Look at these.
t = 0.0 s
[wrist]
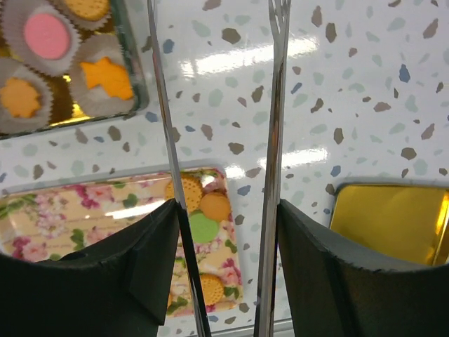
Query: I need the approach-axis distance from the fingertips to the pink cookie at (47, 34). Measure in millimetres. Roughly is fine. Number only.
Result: 206
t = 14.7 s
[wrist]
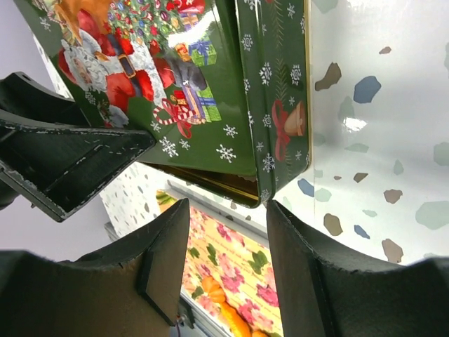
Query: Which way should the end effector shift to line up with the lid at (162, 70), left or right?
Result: left
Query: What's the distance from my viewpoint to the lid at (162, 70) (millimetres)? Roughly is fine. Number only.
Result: 156
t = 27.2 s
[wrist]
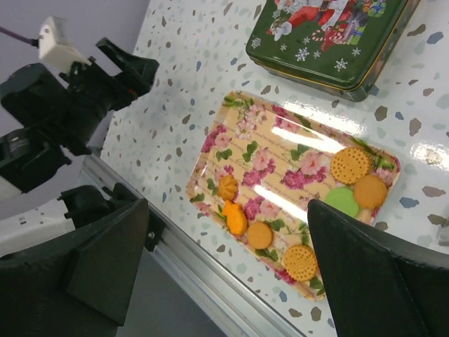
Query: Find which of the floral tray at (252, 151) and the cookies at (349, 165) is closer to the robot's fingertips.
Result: cookies
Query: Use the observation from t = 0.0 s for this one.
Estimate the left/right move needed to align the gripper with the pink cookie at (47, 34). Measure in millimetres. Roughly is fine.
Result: left: 187
